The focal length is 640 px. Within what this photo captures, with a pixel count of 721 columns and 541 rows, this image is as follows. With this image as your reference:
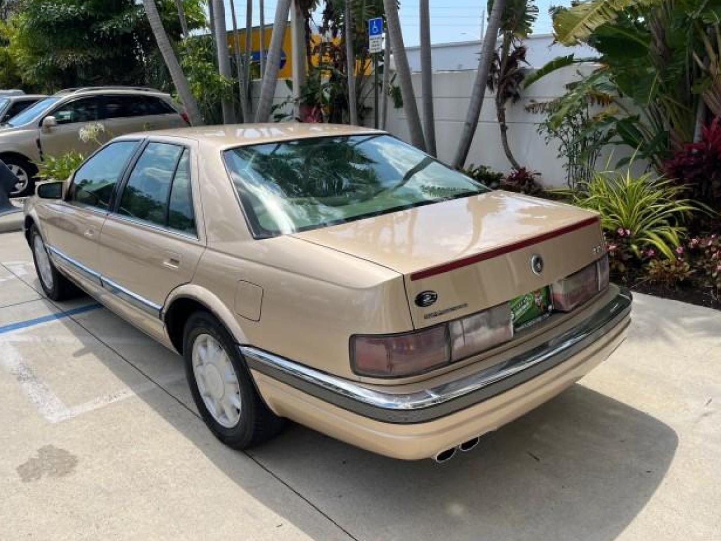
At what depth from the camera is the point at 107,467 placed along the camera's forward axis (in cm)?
312

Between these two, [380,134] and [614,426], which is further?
[380,134]

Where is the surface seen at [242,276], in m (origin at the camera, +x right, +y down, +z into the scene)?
(-0.52, 0.03, 2.82)

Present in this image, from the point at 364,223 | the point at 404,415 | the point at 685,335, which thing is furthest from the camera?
the point at 685,335

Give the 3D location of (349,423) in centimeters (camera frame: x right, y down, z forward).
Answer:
(-4, 58, 245)

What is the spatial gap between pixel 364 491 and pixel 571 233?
1500 millimetres

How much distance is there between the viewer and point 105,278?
4.14 metres

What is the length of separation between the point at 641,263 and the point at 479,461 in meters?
3.11

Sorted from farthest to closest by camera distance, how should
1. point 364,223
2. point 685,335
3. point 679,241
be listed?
point 679,241 → point 685,335 → point 364,223

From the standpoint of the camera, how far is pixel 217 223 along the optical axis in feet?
10.1

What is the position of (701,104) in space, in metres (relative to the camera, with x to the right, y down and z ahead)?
(3.29, -1.60, 6.22)

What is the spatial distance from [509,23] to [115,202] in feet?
19.2

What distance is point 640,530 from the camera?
254 centimetres

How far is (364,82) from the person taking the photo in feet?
36.1

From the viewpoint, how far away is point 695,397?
11.6 feet

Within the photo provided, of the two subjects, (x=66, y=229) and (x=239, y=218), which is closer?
(x=239, y=218)

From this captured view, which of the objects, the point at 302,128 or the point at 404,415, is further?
the point at 302,128

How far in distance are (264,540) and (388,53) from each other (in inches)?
331

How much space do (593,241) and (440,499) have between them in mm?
1409

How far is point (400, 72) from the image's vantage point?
7.91 metres

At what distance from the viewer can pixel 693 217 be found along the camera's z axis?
18.6 ft

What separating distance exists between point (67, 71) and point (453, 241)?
1896cm

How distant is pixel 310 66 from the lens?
1213 centimetres
